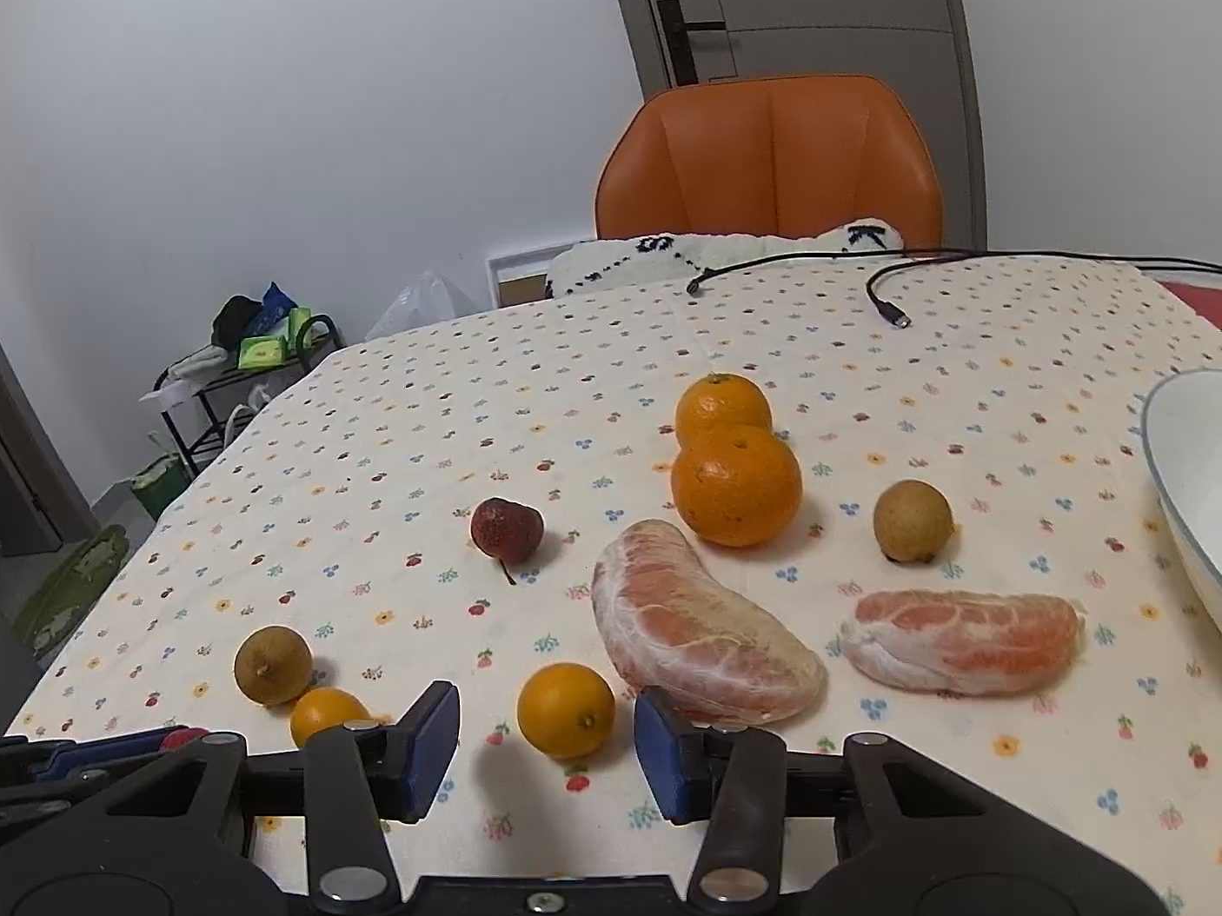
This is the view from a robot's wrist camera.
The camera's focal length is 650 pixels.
> If this photo were rotated 90 degrees clockwise, would the small orange fruit at pixel x=736, y=483 end up above or below the brown round fruit at pixel x=273, y=667?
Below
> Which direction, right or left, should a viewer glance to move from the brown round fruit at pixel x=273, y=667 over to the small orange fruit at pixel x=736, y=483 in this picture?
Right
